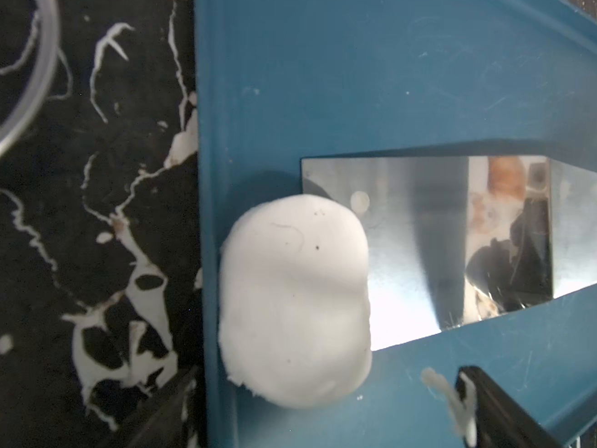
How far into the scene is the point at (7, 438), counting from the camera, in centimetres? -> 8.6 cm
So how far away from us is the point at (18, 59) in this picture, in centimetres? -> 8.3 cm
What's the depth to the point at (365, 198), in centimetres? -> 11.6 cm
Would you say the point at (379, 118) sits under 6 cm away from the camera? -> No
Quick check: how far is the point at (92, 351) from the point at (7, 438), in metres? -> 0.023 m
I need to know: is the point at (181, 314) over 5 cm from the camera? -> Yes
